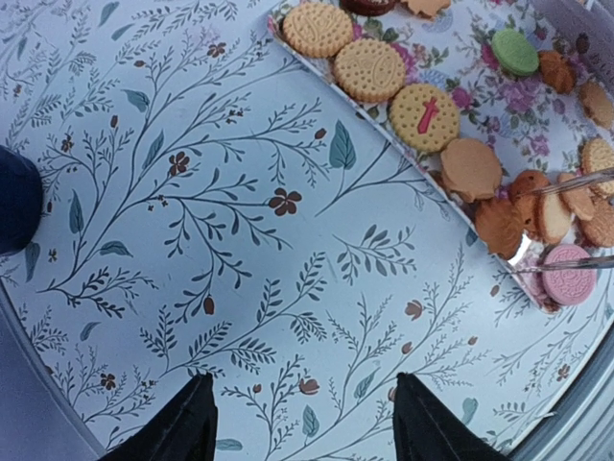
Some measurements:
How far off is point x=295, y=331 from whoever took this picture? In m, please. I'd say 0.191 meters.
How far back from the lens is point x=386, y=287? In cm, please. 19.3 centimeters or so.
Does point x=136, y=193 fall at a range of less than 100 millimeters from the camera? no
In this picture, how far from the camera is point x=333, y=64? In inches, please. Point x=333, y=64 sits about 8.1 inches away.
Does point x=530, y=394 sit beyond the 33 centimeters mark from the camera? no
